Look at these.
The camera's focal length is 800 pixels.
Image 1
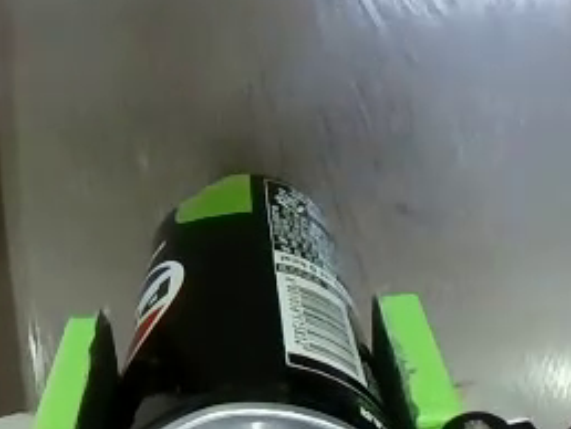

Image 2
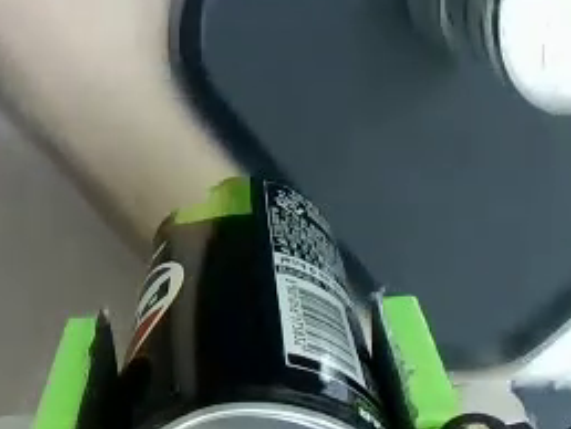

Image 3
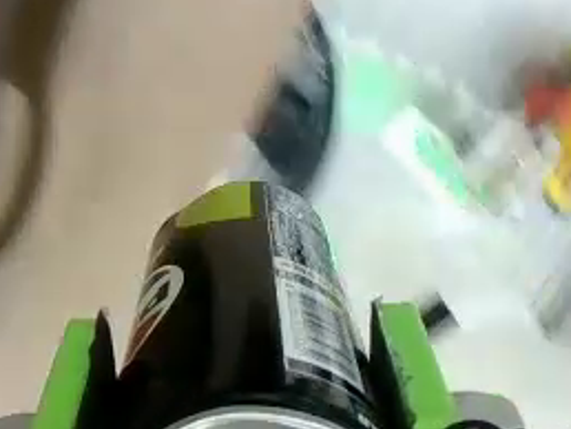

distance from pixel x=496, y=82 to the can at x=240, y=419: 566 millimeters
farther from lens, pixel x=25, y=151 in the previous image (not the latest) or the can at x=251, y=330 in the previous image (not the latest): Pixel x=25, y=151 in the previous image (not the latest)
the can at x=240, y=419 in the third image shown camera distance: 105 millimeters
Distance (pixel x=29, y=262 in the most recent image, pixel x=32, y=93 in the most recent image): 103 millimeters
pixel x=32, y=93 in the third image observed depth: 342 millimeters
